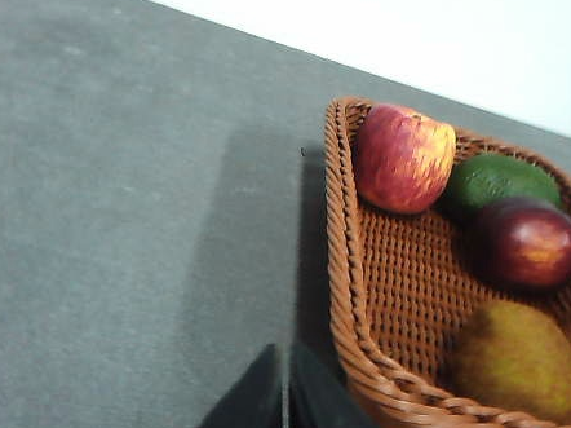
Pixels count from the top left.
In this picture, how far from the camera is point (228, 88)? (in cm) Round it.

Somewhere near 55 centimetres.

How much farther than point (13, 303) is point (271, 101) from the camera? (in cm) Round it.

Around 29 centimetres, I think.

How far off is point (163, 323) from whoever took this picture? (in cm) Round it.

28 centimetres from the camera.

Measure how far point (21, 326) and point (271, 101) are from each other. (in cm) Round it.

That's roughly 35 centimetres.

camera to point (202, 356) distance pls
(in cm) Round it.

Roughly 27 centimetres from the viewpoint.

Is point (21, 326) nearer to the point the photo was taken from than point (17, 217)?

yes

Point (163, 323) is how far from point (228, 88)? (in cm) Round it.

About 32 centimetres.

